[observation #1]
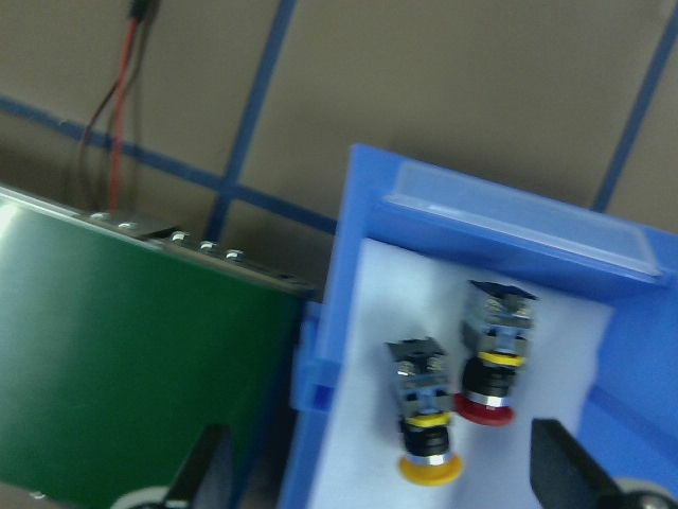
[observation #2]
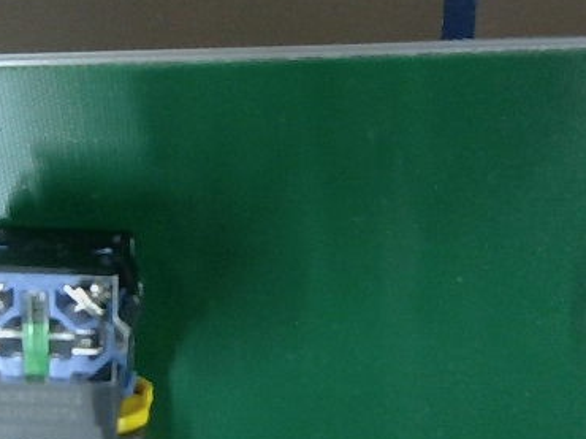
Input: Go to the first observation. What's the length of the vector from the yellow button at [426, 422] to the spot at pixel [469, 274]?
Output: Approx. 9.3cm.
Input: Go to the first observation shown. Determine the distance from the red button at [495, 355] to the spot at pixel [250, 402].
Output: Approx. 14.0cm.
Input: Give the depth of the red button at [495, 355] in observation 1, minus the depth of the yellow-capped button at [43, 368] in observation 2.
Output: 12.8cm.
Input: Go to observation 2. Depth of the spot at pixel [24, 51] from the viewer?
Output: Approx. 21.9cm.
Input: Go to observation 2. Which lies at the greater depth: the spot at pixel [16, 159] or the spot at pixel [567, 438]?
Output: The spot at pixel [567, 438].
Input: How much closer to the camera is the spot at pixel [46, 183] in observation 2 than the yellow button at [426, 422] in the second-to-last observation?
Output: 10.7cm.
